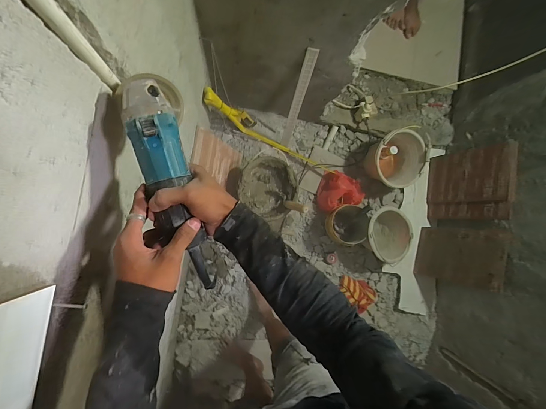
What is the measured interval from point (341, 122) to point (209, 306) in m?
1.072

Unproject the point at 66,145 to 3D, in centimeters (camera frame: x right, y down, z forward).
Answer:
(-24.8, -7.1, 31.8)

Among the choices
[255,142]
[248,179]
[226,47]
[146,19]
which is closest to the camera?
[146,19]

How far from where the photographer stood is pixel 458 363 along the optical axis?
114.4cm

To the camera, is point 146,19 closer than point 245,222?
No

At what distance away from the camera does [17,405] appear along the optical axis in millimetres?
270

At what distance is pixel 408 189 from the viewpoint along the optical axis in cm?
136.4

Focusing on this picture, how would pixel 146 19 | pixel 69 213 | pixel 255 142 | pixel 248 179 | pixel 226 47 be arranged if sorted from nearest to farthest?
1. pixel 69 213
2. pixel 146 19
3. pixel 226 47
4. pixel 248 179
5. pixel 255 142

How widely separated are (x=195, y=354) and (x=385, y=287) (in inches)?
38.48

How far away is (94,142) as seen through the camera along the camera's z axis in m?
0.373

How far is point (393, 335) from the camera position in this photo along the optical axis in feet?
4.435

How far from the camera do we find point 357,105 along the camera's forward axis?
1.286m

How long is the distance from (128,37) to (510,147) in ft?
4.308

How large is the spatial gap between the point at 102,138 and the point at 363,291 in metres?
1.273

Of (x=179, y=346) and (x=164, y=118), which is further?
(x=179, y=346)

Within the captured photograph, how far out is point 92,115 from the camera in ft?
1.188

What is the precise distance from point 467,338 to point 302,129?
1.157m

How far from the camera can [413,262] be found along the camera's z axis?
4.322 feet

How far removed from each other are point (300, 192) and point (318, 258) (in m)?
0.347

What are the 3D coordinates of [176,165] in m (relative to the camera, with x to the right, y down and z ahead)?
(-0.131, -0.054, 0.362)

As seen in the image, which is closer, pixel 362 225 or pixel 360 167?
pixel 362 225

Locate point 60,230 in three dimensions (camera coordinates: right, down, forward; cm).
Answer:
(-26.4, 3.3, 33.0)

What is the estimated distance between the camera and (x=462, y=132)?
4.171 ft
